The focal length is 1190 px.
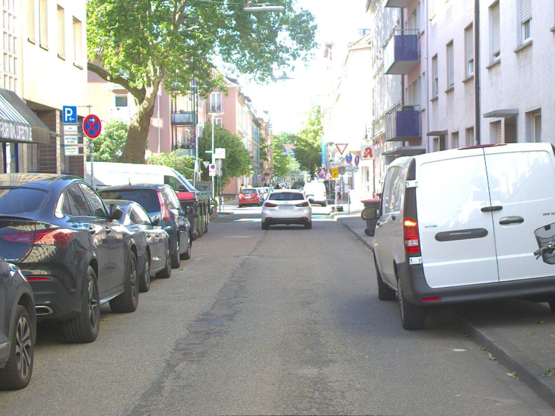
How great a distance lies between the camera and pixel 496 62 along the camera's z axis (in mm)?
29066

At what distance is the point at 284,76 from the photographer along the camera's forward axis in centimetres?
6568

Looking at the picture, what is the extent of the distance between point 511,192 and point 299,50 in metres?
50.6

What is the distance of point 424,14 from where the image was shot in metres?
47.5

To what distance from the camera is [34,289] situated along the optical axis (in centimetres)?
908

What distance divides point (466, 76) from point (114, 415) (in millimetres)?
27748

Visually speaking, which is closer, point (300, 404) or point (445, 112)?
point (300, 404)

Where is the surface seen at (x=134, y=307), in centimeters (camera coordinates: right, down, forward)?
(-175, 121, 1465)

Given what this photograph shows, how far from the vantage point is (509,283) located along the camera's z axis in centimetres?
1189

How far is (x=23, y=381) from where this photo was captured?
29.4 feet

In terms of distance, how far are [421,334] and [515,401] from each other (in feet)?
12.7

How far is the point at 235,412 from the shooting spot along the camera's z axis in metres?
8.02

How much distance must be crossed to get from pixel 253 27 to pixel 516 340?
45082 millimetres

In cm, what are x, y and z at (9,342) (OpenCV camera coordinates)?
(-191, 95, 850)

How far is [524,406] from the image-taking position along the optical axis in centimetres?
837

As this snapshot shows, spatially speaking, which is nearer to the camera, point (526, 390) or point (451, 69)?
point (526, 390)

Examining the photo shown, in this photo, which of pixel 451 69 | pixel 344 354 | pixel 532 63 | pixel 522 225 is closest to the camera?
pixel 344 354

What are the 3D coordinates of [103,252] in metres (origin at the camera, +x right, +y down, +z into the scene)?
(-1.65, 0.42, 11.27)

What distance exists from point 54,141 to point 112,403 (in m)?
19.8

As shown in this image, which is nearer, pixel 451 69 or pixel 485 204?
pixel 485 204

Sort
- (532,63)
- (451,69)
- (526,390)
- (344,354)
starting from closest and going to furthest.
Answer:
(526,390), (344,354), (532,63), (451,69)

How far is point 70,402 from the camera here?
333 inches

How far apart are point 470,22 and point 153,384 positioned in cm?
2619
